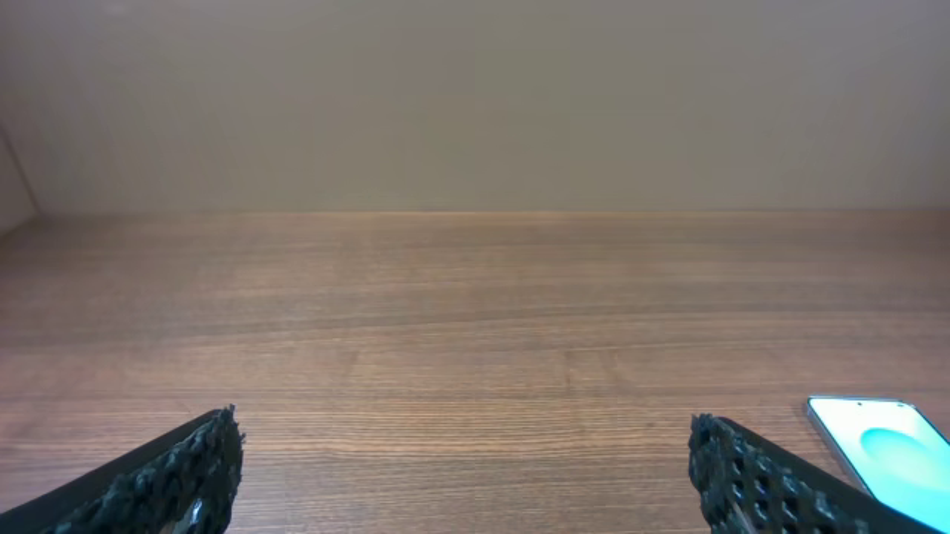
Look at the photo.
From the fingertips, how far forward (along the gripper axis) is the phone in cm?

Close to 14.6 centimeters.

What direction, left or right, puts the gripper in line with the phone?

Right, judging by the image.

Vertically, in the tool's frame, how far is it from the tool tip's line to the phone in cm?

A correction of 15.7 centimeters down.

